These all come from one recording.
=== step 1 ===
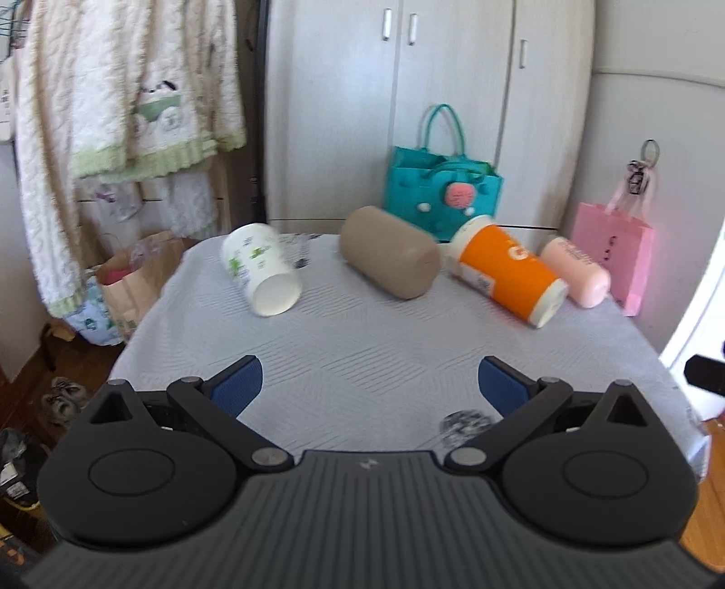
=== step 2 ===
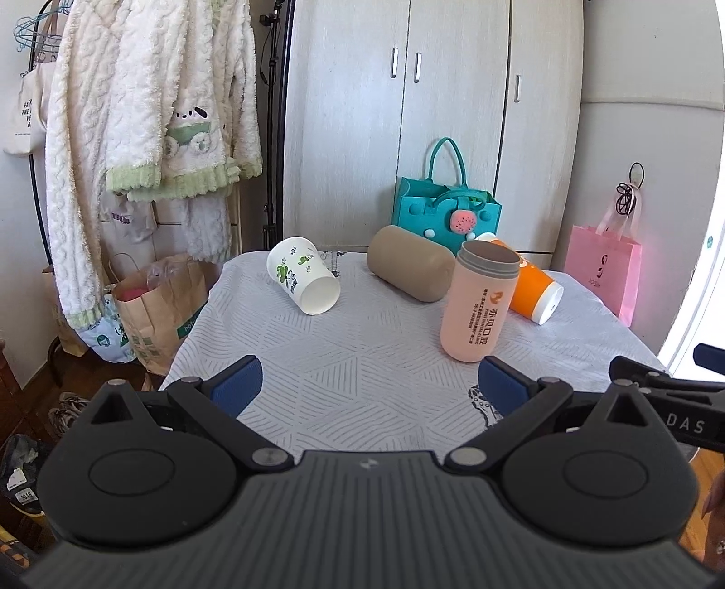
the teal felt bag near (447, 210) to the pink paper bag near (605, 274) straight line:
21.6 in
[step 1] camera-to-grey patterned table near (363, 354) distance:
11.7 in
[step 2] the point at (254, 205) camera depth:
48.1 in
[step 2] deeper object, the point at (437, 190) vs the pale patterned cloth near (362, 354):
The point at (437, 190)
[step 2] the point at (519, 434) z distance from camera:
2.6 in
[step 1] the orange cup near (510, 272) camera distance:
13.7 in
